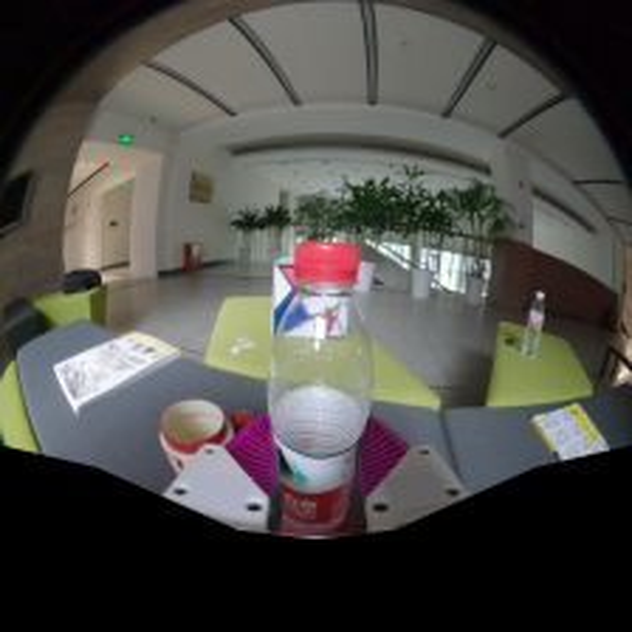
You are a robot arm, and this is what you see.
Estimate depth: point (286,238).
6.47 metres.
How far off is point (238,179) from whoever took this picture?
5.69 metres.
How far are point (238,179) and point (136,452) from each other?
6.93 metres.
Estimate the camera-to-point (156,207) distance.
3.57 metres.
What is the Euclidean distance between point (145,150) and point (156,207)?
1.22 metres.
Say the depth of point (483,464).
0.26 metres.
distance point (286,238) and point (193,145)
3.58 metres.
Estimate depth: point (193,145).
3.79 metres.
